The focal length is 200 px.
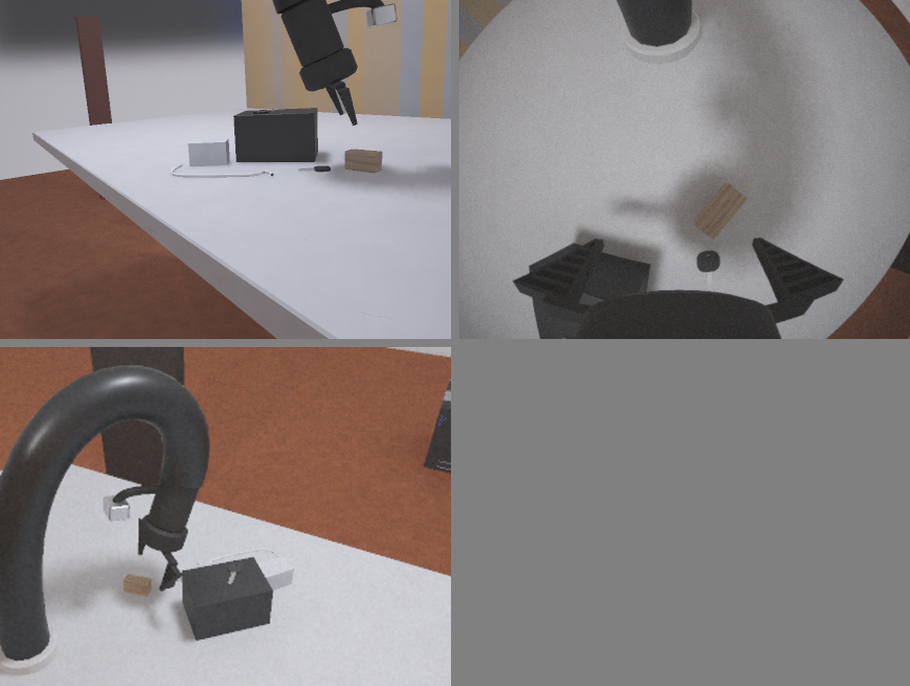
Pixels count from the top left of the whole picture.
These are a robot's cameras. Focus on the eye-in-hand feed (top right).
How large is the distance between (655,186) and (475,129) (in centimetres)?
32.0

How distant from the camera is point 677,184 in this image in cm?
18.9

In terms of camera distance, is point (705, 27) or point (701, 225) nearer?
point (701, 225)

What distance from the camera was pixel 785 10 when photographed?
197 mm

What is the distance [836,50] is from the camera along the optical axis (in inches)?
7.66

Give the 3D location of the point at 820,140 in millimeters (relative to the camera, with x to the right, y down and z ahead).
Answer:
(155, -28, 190)

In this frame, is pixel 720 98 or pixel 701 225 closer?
pixel 701 225

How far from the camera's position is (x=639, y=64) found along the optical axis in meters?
0.194

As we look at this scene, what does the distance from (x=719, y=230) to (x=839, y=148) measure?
0.173m

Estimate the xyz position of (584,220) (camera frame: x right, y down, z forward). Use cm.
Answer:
(-10.4, 5.5, 18.8)

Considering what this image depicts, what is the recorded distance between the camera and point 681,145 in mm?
190

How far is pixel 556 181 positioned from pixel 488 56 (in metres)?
0.312

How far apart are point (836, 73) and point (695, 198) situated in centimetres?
24.7

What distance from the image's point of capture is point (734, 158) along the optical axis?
18.9 cm

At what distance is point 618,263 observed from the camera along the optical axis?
17.0 centimetres

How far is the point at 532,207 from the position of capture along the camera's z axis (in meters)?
0.188
